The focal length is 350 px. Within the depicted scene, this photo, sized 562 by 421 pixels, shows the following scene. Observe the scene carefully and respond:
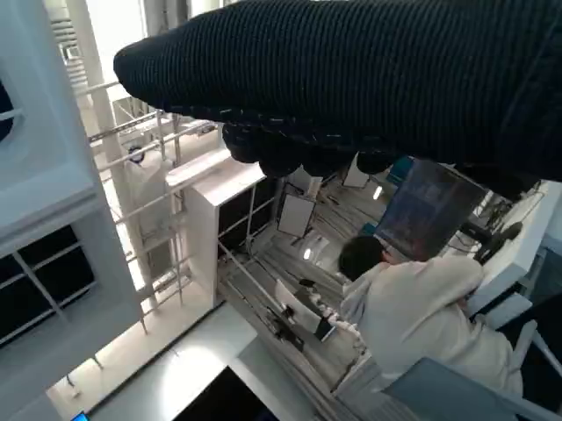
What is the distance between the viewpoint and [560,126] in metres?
0.048

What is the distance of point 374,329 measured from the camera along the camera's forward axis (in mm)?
1047

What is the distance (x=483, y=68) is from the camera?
52 millimetres

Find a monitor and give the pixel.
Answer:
(430,211)

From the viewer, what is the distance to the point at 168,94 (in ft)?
0.267
